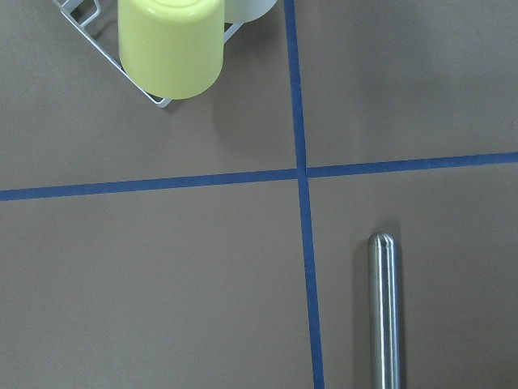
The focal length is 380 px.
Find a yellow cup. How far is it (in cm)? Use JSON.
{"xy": [170, 38], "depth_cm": 21.6}
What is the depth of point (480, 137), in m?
0.36
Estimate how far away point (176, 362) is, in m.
0.35
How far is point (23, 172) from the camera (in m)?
0.36
